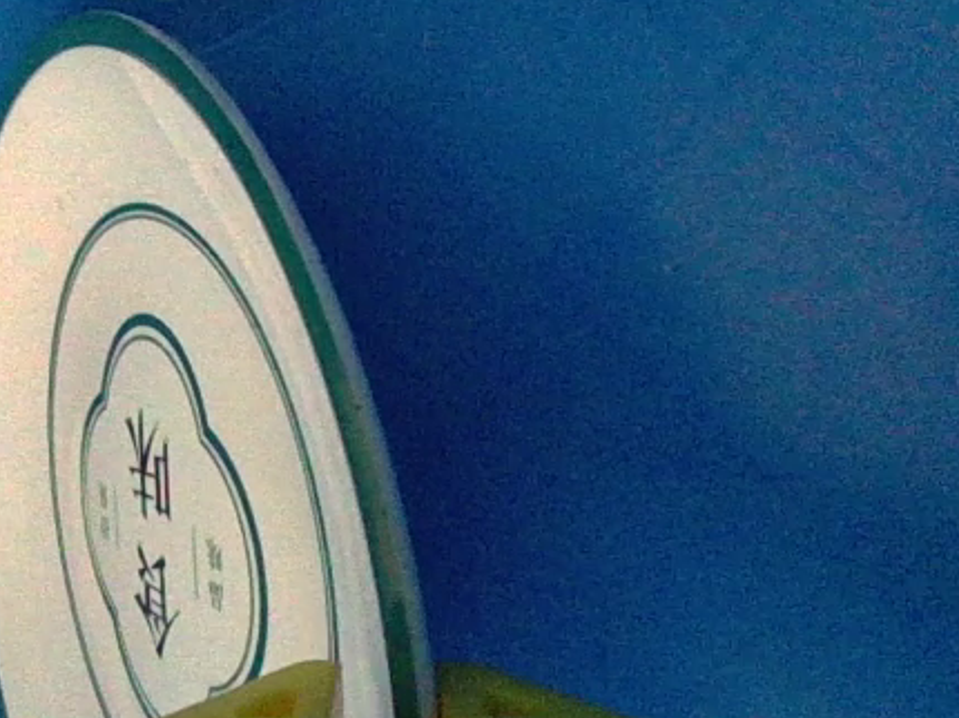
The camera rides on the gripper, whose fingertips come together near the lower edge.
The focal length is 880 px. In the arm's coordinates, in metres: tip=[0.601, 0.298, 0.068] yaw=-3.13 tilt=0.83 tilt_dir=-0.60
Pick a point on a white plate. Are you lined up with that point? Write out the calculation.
White plate: pixel (188, 529)
Where the gripper would land if it went straight down: (579, 619)
Gap right in the image ≈ -0.063 m
Gap up in the image ≈ 0.009 m
Image right, in the arm's axes = (cos(yaw), sin(yaw)) = (cos(-3.13), sin(-3.13)) = (-1.000, -0.012)
Image up, in the arm's axes = (-sin(yaw), cos(yaw)) = (0.012, -1.000)
Move = gap right × image right + gap up × image up = -0.063 × (-1.000, -0.012) + 0.009 × (0.012, -1.000) = (0.063, -0.008) m
Goal = tip + move = (0.601, 0.298) + (0.063, -0.008) = (0.664, 0.290) m
Distance to move = √(0.063² + (-0.008)²) = 0.064 m
Lined up (within 0.02 m)? 0.064 ≥ 0.02, so no
